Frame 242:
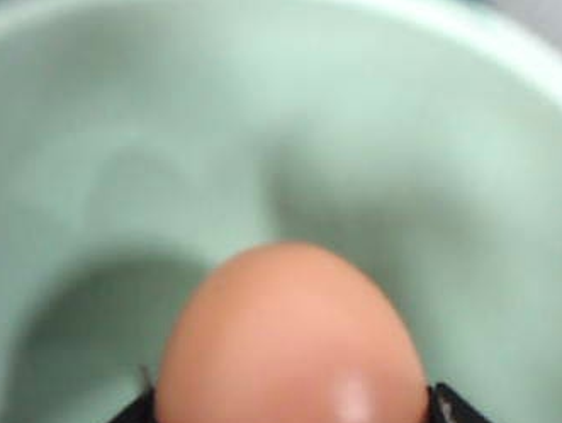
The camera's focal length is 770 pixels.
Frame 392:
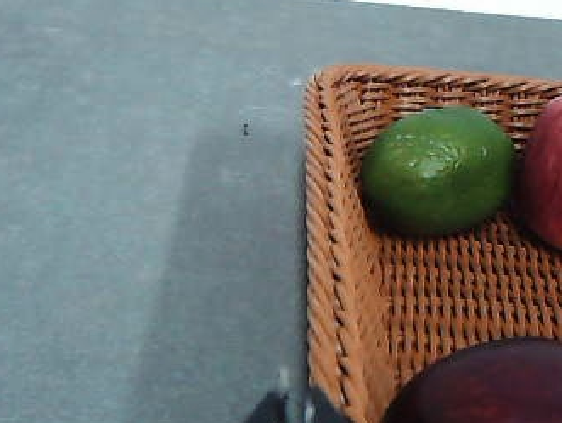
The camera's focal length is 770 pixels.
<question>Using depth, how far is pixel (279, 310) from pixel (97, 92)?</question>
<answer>9.5 inches</answer>
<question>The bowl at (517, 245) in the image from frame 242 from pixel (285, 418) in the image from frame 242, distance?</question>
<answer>2.0 inches</answer>
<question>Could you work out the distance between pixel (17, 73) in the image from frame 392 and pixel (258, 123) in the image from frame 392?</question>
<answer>6.6 inches</answer>
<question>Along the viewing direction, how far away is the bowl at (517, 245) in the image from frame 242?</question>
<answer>5.1 inches</answer>
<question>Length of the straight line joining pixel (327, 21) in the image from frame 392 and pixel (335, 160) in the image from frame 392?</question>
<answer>15.7 inches</answer>
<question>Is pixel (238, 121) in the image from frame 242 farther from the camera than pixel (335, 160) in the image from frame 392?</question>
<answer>Nope</answer>
